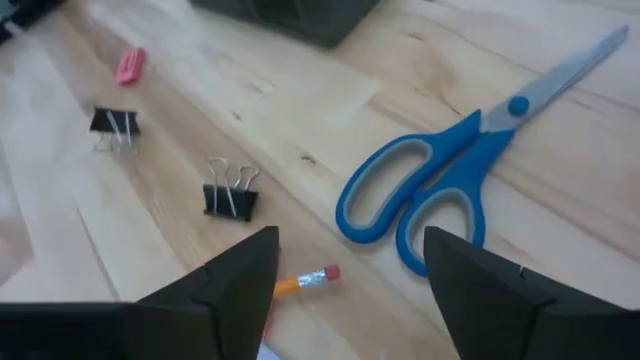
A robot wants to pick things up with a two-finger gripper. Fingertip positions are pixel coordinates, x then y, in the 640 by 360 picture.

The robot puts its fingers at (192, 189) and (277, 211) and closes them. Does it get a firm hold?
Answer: Yes

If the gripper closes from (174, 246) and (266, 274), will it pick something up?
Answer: No

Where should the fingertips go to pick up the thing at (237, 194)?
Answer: [[192, 198], [276, 205]]

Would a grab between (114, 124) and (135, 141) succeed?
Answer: Yes

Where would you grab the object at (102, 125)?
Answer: [[119, 164], [136, 98]]

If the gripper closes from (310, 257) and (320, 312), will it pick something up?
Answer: Yes

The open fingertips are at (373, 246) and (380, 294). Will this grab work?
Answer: No

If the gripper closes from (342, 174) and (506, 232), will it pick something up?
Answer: Yes

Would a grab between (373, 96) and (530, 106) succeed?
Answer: No

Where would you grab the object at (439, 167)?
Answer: [[370, 141], [506, 187]]

